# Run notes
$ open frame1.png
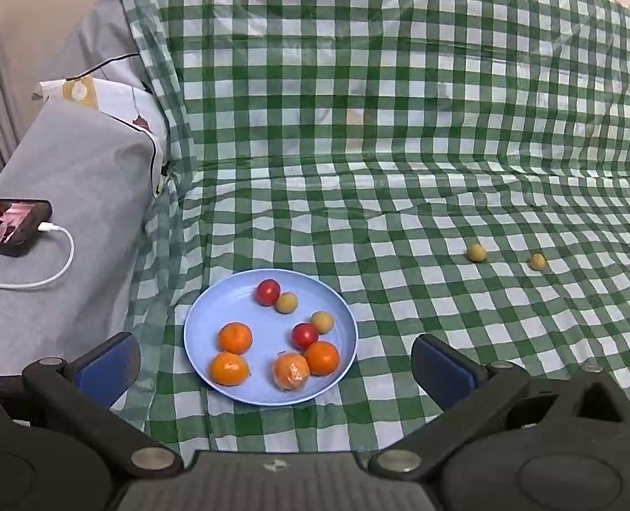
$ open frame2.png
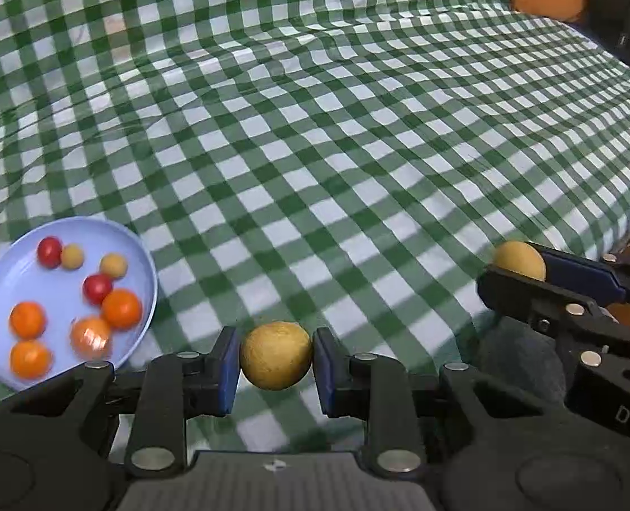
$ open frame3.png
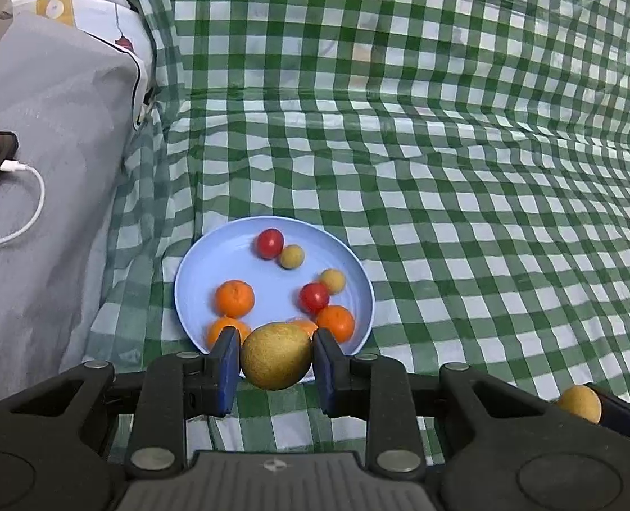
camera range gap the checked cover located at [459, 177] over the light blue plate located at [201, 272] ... 0.198 metres
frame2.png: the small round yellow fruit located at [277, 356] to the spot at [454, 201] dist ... 0.394 metres
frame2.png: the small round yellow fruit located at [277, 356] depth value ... 0.135 metres
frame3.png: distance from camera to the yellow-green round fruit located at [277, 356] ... 0.134 metres
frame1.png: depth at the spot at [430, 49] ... 0.692 metres
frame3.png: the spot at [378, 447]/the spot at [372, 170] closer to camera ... the spot at [378, 447]
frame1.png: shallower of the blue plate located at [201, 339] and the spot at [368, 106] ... the blue plate located at [201, 339]
